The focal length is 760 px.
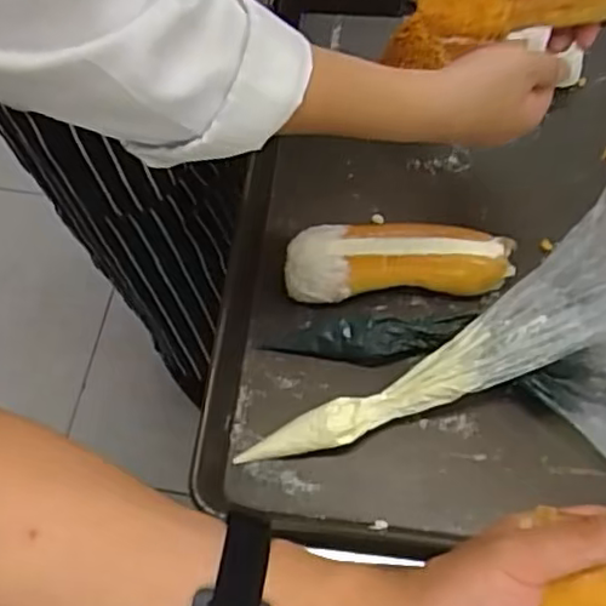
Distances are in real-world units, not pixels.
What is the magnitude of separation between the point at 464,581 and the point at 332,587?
0.058m

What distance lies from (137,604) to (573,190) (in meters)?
0.564

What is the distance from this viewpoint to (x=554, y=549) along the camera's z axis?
0.327 meters

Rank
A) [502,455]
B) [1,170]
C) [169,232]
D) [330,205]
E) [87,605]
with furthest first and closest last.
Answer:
1. [1,170]
2. [169,232]
3. [330,205]
4. [502,455]
5. [87,605]

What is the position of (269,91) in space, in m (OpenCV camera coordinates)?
(-0.019, -0.121, 0.436)

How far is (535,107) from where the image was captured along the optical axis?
20.73 inches

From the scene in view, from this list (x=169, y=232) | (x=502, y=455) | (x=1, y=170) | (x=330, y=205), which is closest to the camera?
(x=502, y=455)

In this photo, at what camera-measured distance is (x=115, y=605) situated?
1.069ft

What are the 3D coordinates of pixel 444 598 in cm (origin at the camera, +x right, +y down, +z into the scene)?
(6.1, 12.8, 33.1)

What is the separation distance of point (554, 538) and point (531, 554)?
0.012m

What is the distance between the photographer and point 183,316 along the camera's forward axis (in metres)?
0.936

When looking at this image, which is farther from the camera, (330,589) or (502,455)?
(502,455)

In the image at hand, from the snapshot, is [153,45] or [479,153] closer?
[153,45]

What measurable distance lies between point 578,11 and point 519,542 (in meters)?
0.390

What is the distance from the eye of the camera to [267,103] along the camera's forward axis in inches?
17.21

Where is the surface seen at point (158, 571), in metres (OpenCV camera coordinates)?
(-0.062, 0.116, 0.327)

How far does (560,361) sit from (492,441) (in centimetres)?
8.3

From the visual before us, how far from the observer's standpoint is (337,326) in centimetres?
63.4

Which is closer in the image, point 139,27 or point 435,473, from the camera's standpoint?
point 139,27

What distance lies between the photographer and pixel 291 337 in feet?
2.130

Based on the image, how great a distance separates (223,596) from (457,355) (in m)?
0.318

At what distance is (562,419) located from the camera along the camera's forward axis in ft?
1.971

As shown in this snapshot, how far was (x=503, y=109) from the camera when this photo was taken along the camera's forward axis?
0.495 meters
